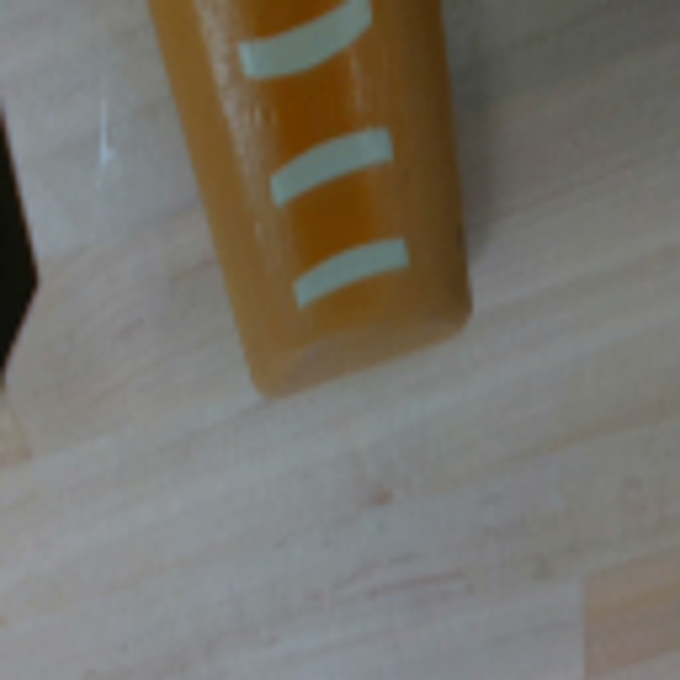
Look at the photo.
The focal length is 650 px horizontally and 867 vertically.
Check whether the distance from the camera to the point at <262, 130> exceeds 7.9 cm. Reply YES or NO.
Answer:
YES
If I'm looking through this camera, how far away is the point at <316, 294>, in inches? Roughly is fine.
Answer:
5
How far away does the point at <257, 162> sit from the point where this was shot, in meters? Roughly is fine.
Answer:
0.11
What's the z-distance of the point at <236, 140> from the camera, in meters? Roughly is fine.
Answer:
0.11
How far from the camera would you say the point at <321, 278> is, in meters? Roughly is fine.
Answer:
0.11
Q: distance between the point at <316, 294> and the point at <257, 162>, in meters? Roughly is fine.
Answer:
0.02
